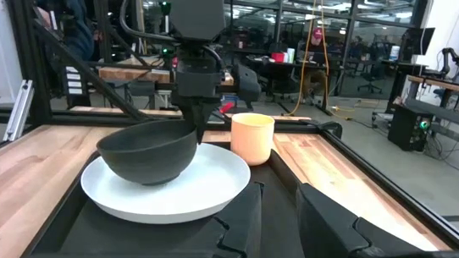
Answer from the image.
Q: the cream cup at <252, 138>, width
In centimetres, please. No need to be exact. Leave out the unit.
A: 9
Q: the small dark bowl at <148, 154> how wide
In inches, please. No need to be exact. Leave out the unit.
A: 5
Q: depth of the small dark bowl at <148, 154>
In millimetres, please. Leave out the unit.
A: 360
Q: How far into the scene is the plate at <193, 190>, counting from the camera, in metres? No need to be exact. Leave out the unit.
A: 0.43
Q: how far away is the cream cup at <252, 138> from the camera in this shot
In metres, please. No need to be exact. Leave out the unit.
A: 0.54
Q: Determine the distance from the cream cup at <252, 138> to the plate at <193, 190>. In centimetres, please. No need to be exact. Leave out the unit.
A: 16
